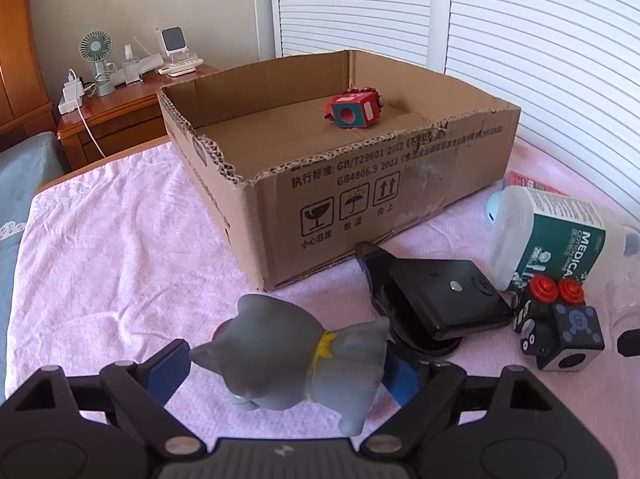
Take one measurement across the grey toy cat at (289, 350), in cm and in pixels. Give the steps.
Physical span ≈ 4.1 cm
Edges: (274, 410), (301, 308)
Span in the image = √((301 - 274)² + (410 - 308)²) = 106 px
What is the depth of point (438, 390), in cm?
7.7
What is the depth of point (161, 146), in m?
0.349
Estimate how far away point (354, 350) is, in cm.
11.2
